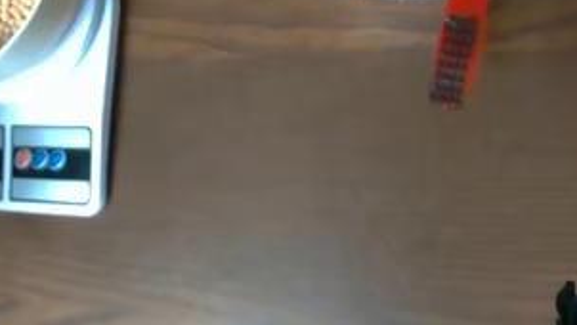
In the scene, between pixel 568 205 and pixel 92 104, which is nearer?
pixel 568 205

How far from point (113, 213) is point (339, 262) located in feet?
0.532

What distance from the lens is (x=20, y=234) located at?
1.466 feet

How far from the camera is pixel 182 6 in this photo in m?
0.444

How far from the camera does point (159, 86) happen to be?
44.0 centimetres

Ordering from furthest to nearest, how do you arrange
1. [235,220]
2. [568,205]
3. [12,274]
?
[12,274] > [235,220] > [568,205]

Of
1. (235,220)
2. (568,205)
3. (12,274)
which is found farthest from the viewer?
(12,274)

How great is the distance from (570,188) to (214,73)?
9.23 inches

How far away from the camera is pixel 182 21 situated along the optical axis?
0.443 meters

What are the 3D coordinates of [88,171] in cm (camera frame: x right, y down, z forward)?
(-14.0, 0.6, 42.1)

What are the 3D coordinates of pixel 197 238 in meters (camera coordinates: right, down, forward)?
(-0.063, 0.051, 0.420)

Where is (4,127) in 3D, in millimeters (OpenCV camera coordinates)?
(-209, -26, 436)

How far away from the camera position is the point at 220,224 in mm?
418

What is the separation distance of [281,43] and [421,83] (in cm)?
9.6

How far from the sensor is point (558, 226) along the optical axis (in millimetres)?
379

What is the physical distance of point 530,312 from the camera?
0.375m

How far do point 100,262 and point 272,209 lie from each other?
0.130 m

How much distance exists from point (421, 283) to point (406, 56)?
143 mm

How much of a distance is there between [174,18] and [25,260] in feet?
0.690

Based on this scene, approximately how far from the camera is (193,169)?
427mm

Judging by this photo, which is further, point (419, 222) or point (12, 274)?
point (12, 274)

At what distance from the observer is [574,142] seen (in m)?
0.383

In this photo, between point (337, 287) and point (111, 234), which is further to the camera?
point (111, 234)
